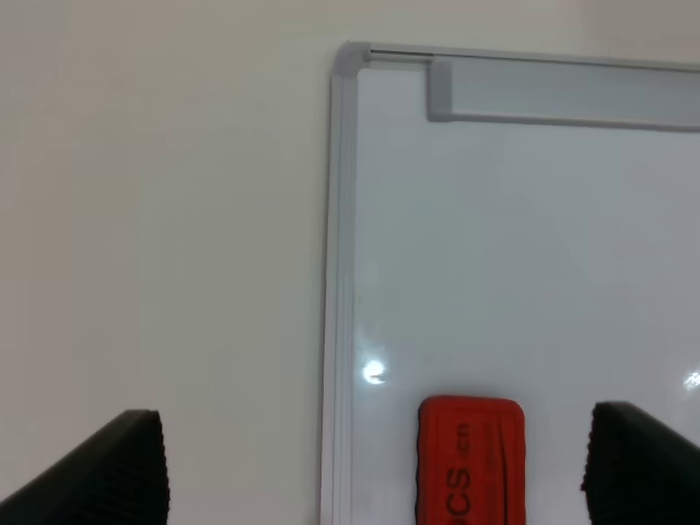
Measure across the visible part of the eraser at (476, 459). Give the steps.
Real span ≈ 5.8 cm
Edge pixels: (418, 459), (525, 459)
Span in the image = 525 − 418 = 107 px
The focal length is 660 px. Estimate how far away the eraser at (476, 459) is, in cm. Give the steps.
Distance = focal length × real span ÷ span in the image = 660 × 5.8 ÷ 107 = 35.8 cm
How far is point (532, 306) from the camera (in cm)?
41.2
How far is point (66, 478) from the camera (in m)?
0.095
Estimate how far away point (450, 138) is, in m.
0.432
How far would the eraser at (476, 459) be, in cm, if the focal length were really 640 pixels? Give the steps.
Distance = focal length × real span ÷ span in the image = 640 × 5.8 ÷ 107 = 34.7 cm
